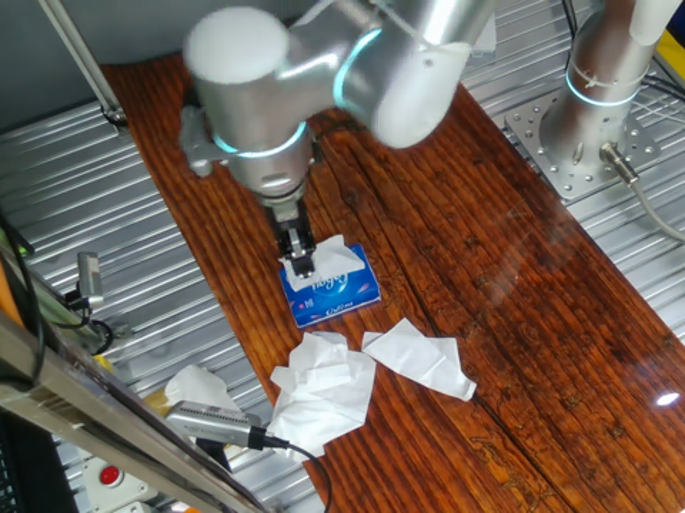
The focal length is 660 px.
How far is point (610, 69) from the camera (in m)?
1.011
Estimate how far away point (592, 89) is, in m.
1.058
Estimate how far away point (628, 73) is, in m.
1.017
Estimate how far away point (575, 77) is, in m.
1.073
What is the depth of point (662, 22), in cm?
93.9
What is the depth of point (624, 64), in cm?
100.0
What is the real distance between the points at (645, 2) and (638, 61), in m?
0.134
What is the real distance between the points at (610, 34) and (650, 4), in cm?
9.2
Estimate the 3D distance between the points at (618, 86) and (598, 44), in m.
0.083
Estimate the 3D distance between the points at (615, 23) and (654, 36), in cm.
6.5
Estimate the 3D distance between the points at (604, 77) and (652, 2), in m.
0.167
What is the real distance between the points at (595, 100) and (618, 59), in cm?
9.6
